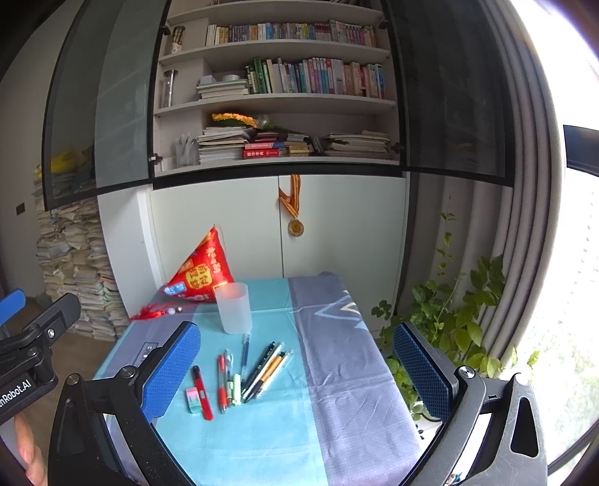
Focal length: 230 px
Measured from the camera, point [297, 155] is 84 cm away.
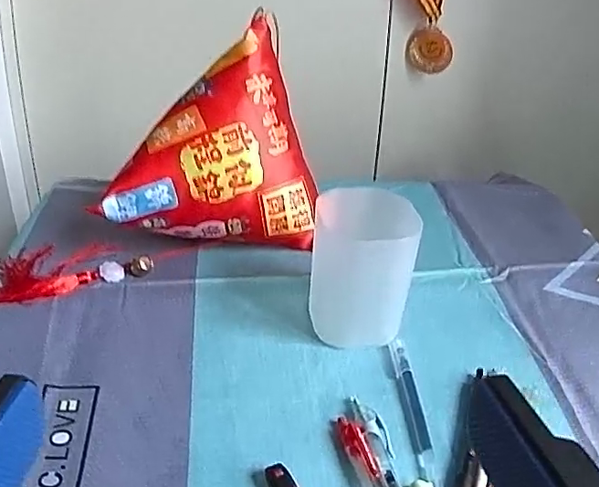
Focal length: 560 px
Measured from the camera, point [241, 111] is 43 cm away.
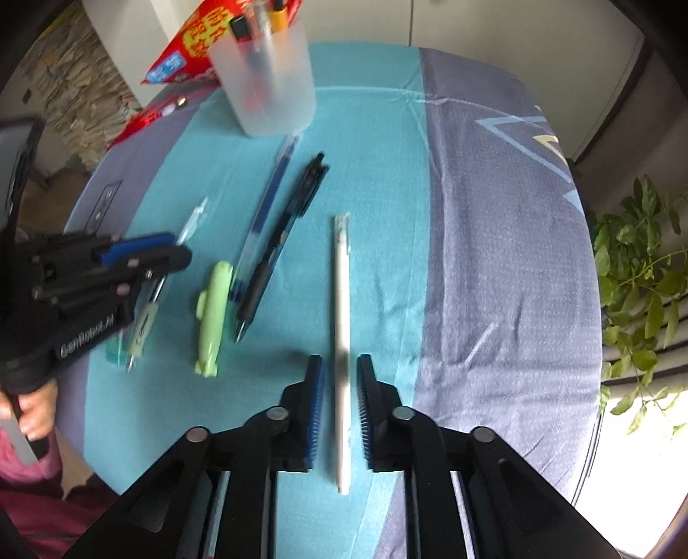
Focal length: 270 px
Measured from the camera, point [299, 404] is 9 cm away.
